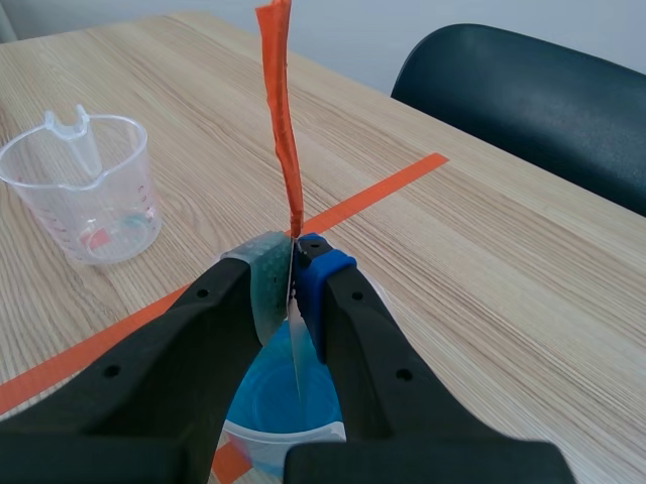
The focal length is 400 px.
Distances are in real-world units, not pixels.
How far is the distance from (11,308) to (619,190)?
1.814 ft

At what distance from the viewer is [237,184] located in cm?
38.0

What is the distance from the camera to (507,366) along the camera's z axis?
9.88 inches

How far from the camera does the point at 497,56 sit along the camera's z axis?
0.494 meters

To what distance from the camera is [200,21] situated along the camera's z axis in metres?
0.731

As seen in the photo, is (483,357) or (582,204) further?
(582,204)

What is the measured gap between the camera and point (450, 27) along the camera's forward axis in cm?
52.9

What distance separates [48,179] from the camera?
29.0 cm

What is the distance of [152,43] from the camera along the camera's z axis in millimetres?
644

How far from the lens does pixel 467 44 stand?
1.684 ft

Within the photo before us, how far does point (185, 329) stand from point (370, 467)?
4.5 centimetres

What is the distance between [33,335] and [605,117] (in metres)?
0.555

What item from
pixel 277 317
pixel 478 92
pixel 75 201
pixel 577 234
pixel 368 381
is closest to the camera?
pixel 368 381

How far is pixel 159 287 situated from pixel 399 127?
1.044 ft

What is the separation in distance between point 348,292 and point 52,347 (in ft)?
0.823

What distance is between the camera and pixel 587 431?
0.224 m

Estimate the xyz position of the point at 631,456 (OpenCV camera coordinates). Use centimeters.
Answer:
(16.6, 11.9, 21.4)

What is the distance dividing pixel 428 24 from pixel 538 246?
0.622 m

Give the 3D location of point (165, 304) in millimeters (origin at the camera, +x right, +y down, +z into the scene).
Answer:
(-116, 45, 278)

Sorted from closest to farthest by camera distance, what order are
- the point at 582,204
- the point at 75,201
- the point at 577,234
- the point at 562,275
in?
1. the point at 75,201
2. the point at 562,275
3. the point at 577,234
4. the point at 582,204

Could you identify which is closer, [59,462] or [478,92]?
[59,462]

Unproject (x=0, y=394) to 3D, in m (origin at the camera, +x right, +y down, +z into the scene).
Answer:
(-0.194, 0.092, 0.230)
